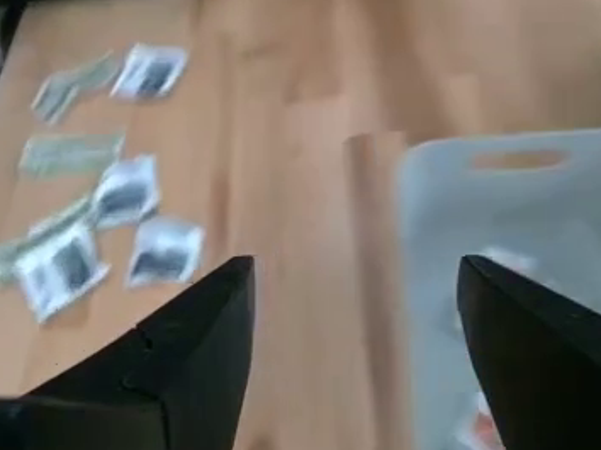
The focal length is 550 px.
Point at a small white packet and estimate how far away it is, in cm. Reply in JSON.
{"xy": [168, 243], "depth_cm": 38.7}
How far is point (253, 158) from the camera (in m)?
0.422
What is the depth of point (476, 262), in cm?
10.1
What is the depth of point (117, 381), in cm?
6.0
